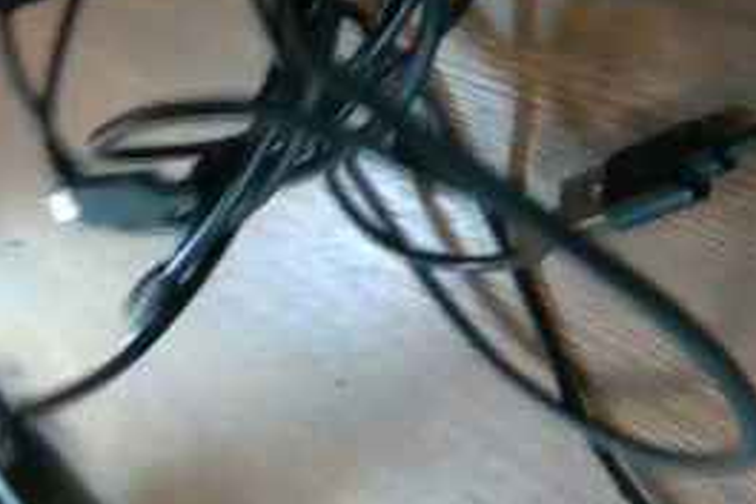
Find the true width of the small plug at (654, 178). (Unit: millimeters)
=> Probably around 14 mm.
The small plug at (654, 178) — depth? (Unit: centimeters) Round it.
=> I'd estimate 16 cm.
